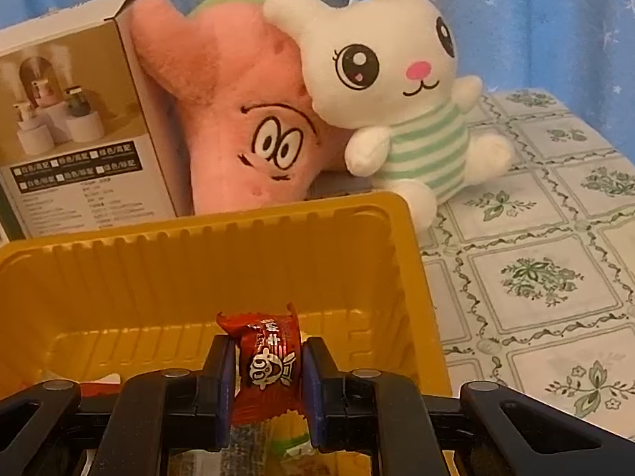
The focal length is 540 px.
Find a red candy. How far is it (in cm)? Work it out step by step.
Pixel: (267, 339)
Endpoints: (256, 313), (271, 417)
Size in the image = √((271 − 256)² + (417 − 313)²) = 105 px
True size ≈ 2.9 cm
Depth = focal length × true size / size in the image = 540 × 2.9 / 105 = 14.9 cm
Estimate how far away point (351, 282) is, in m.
0.314
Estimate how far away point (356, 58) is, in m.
0.326
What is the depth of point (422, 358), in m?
0.204
